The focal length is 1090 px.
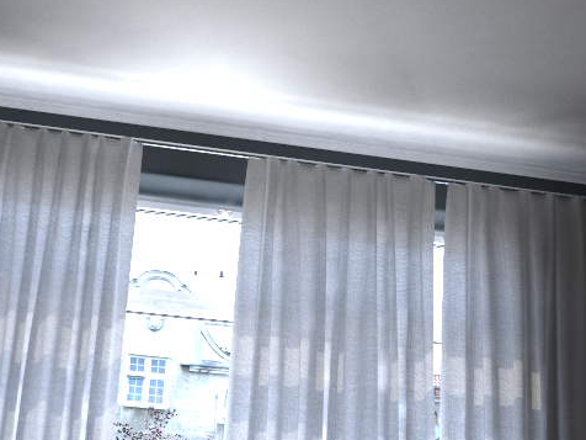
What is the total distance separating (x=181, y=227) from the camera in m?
4.97

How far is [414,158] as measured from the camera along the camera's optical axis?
506cm

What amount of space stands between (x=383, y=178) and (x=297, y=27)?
2.93 ft

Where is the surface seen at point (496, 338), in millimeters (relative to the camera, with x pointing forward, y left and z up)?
(4583, -865, -500)

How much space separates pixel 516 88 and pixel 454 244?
72cm

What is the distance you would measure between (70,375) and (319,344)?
3.26 ft

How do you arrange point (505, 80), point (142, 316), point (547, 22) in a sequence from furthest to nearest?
point (142, 316) > point (505, 80) > point (547, 22)

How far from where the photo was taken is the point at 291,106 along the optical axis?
15.6 feet

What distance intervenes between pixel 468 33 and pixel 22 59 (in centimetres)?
179

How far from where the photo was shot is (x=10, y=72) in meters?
4.63

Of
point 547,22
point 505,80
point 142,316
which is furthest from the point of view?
point 142,316

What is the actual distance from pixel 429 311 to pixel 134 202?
1.32m

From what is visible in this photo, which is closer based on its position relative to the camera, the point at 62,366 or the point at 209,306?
the point at 62,366

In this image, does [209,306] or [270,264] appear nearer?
[270,264]

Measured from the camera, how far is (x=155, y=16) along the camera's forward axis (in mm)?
4195

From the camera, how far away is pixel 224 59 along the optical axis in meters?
4.45

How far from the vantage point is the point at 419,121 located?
15.8 feet

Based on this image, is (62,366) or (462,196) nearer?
(62,366)

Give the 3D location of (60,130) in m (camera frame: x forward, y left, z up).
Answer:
(4.60, 0.96, 0.37)

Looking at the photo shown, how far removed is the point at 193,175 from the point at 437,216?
114cm

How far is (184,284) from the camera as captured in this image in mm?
4870

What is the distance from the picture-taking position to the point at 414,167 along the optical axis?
5.06m

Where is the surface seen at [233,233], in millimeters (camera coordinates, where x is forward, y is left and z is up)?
(5004, 271, -64)
